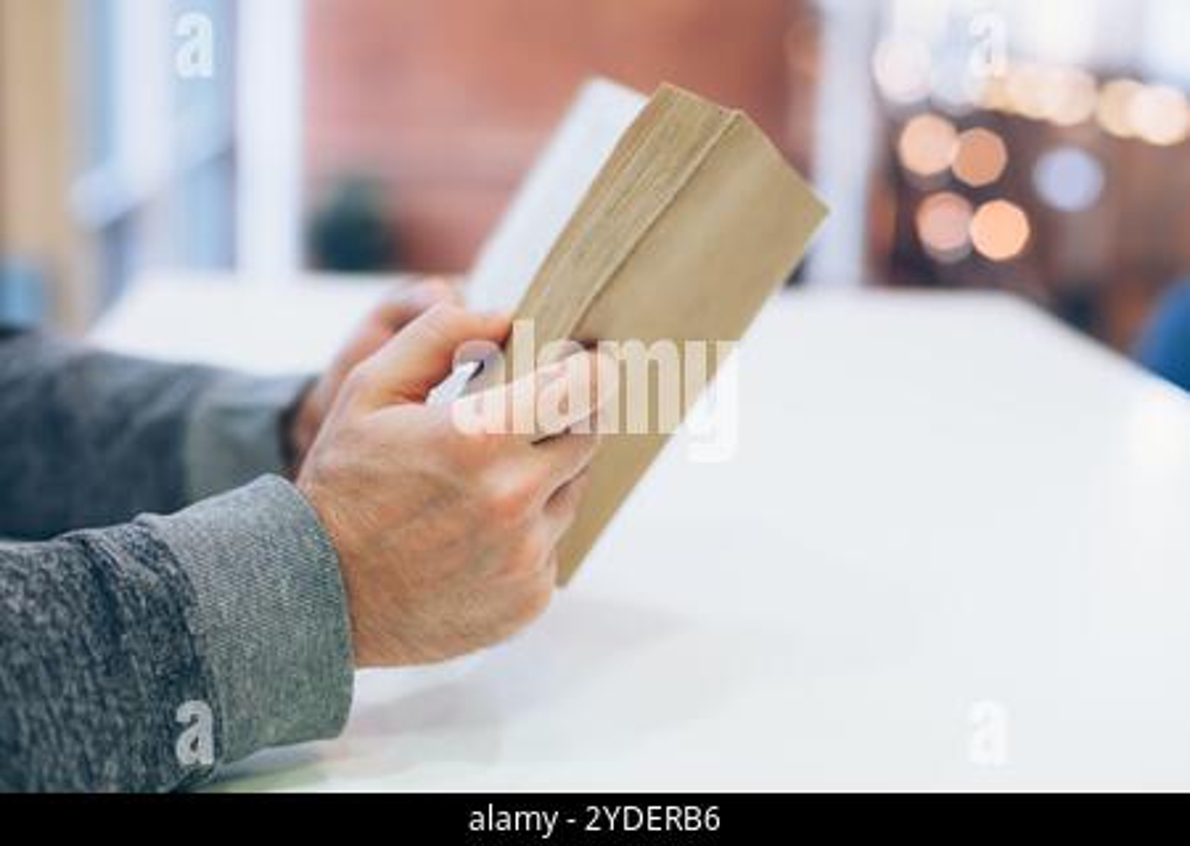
Question: I'm curious how long the open book at (643, 249) is. In mm, please. No need to be exact.
Answer: The longest visible dimension of the open book at (643, 249) is 186 mm.

Question: Estimate the actual length of the sweater cuff at (265, 614). In mm, please. No need to be exact.
Answer: The length of the sweater cuff at (265, 614) is about 92 mm.

Question: What distance separates the sweater cuff at (265, 614) from the camera, in mm? No need to be exact.
Answer: The z-distance from the camera to the sweater cuff at (265, 614) is 895 mm.

